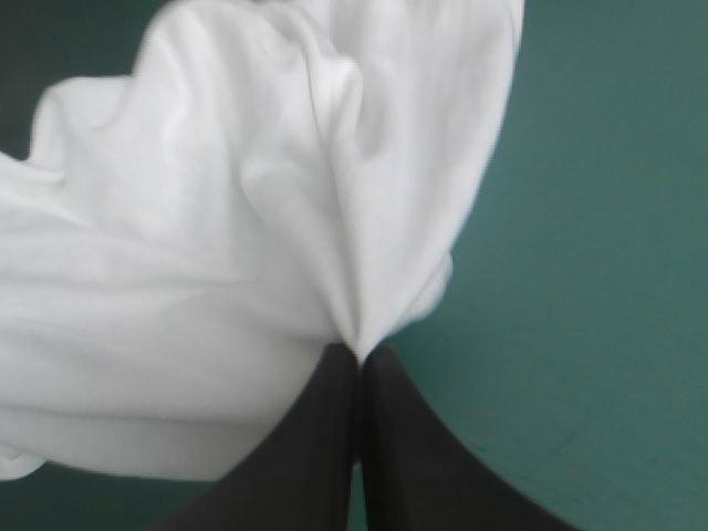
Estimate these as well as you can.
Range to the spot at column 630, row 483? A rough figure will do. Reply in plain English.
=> Measured from the camera, the spot at column 630, row 483 is 244 mm away.
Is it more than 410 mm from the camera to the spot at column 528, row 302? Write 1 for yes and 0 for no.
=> 0
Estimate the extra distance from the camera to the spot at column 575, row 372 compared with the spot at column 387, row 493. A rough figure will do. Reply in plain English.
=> The depth gap between the spot at column 387, row 493 and the farther spot at column 575, row 372 is 180 mm.
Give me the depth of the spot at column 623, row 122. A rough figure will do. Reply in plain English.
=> The depth of the spot at column 623, row 122 is 250 mm.
